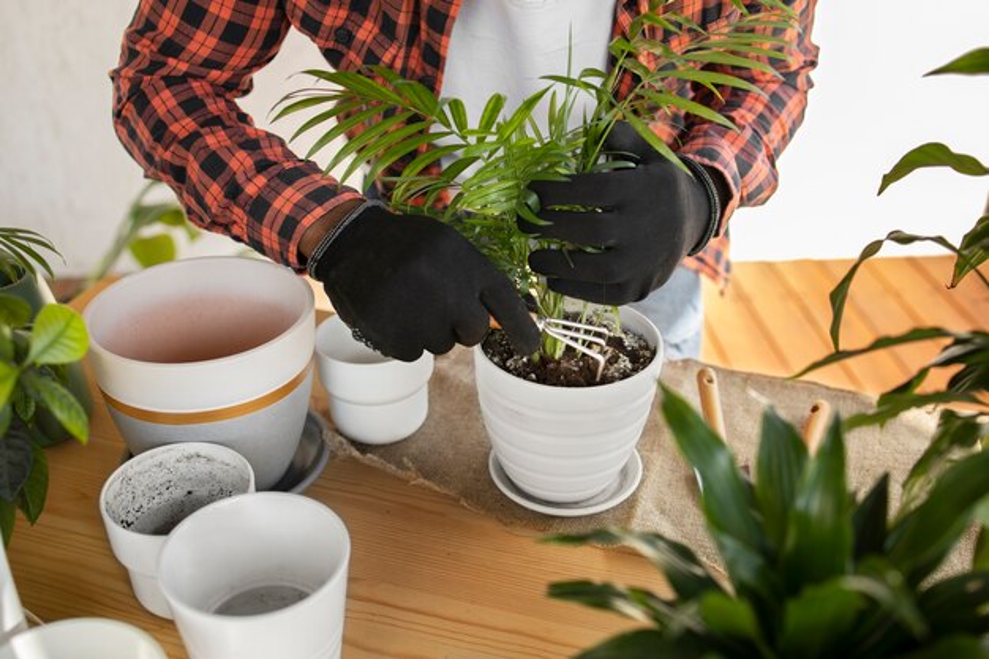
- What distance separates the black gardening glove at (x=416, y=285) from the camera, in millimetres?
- Close to 1131 mm.
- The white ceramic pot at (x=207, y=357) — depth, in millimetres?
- Somewhere near 1227 mm.
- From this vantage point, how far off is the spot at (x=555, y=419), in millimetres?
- Roughly 1103 mm.
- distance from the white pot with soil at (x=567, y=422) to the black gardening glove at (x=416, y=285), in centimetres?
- I'd say 17.0 cm.
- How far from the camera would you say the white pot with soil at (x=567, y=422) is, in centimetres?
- 110.3 cm, roughly.
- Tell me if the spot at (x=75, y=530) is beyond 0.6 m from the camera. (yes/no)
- yes
